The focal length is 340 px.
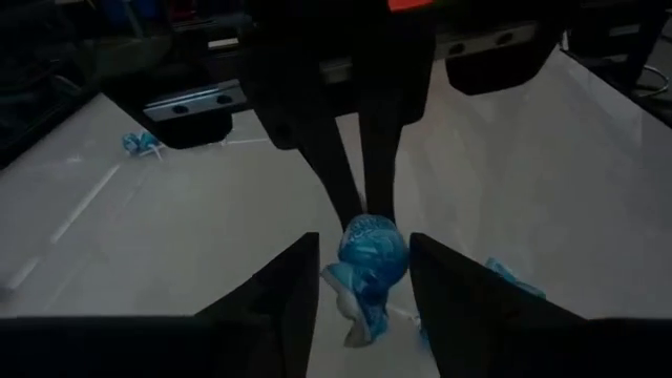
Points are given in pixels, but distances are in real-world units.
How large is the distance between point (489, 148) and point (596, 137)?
10.2cm

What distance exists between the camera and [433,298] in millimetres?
87

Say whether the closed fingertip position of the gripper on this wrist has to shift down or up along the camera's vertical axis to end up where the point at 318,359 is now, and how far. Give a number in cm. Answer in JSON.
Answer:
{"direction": "down", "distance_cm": 8.0}

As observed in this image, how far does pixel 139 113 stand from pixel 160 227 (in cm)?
19.4

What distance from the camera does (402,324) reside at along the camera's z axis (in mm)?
210

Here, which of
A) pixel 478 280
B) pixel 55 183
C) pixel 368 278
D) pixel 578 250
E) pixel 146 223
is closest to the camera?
pixel 478 280

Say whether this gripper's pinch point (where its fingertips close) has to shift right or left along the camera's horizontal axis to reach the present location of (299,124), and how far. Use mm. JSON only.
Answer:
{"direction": "left", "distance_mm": 25}

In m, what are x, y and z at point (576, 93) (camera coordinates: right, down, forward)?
(0.278, -0.114, 0.392)

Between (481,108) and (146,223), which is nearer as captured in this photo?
(146,223)

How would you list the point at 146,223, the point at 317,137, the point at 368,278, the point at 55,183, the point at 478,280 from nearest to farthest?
the point at 478,280 → the point at 368,278 → the point at 317,137 → the point at 146,223 → the point at 55,183

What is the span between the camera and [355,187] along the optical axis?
0.128 metres

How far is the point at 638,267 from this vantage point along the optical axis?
218 mm

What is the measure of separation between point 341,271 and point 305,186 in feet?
0.741

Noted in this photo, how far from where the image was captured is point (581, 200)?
0.268 meters

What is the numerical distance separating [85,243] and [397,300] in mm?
280

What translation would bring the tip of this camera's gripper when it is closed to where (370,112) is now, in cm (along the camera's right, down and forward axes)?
(0.2, -4.9, 2.1)

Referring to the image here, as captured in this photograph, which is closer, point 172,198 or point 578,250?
point 578,250

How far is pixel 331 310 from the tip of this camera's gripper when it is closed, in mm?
129

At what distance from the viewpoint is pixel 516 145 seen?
332 mm

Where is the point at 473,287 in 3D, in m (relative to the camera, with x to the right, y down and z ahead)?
(0.028, 0.020, 0.070)

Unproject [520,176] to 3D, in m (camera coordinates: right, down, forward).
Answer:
(0.160, -0.013, 0.298)

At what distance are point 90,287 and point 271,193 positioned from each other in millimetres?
161

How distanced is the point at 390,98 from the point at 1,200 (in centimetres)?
46.7

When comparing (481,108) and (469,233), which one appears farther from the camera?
(481,108)

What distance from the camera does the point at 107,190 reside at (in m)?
0.363

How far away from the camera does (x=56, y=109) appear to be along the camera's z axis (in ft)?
1.712

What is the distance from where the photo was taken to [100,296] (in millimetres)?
256
